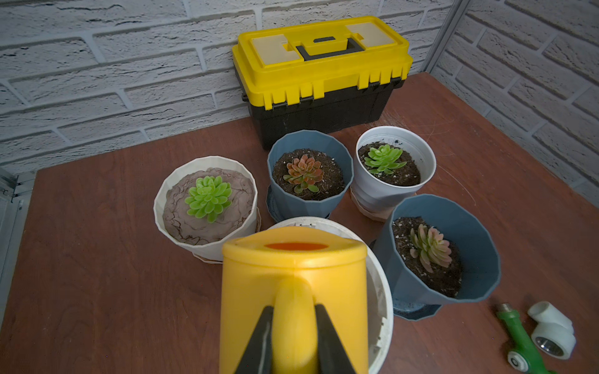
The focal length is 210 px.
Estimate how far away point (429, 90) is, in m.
0.672
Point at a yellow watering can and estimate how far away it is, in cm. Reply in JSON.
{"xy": [294, 318], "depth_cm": 6.1}
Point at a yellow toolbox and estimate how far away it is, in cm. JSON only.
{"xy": [319, 74], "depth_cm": 40.3}
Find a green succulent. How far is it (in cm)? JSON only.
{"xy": [209, 200], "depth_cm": 28.9}
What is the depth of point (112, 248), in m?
0.379
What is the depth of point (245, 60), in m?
0.416
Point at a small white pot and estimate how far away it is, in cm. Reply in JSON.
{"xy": [209, 252], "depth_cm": 28.7}
